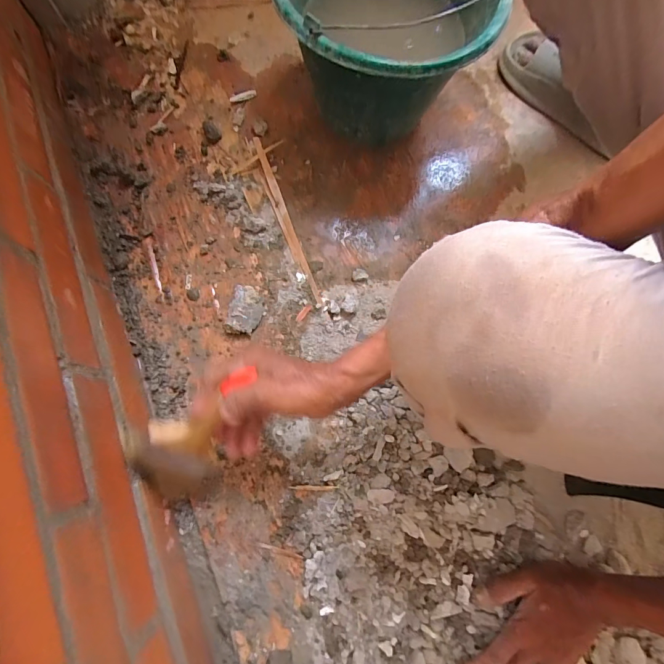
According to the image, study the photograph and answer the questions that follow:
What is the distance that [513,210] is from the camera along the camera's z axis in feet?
1.82

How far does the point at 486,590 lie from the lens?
419mm

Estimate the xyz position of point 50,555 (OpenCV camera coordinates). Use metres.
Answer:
(-0.194, 0.154, 0.258)

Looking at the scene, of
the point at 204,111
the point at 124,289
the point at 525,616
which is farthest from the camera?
the point at 204,111

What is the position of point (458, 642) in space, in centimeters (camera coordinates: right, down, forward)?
(14.5, 35.5, 42.8)

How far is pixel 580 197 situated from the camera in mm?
273

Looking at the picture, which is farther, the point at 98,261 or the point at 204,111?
the point at 204,111

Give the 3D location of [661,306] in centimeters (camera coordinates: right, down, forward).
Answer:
(16.5, -1.3, 18.7)

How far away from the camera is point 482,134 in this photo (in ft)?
1.91

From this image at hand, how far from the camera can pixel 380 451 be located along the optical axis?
46.0 cm

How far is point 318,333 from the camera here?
1.653ft

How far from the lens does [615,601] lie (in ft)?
1.20

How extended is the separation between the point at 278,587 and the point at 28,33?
82.5cm

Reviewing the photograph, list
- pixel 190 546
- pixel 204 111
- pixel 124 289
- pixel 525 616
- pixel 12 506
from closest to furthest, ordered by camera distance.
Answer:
1. pixel 12 506
2. pixel 525 616
3. pixel 190 546
4. pixel 124 289
5. pixel 204 111

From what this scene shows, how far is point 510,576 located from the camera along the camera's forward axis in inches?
16.51

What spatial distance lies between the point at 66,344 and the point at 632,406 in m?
0.45

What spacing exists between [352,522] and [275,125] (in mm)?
560

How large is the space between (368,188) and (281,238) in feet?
0.49

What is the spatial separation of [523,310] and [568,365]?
32 mm

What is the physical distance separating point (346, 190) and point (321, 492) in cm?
41.5

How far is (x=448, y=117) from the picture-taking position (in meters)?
0.58

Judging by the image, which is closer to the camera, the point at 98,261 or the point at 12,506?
the point at 12,506

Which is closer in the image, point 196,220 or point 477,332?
point 477,332
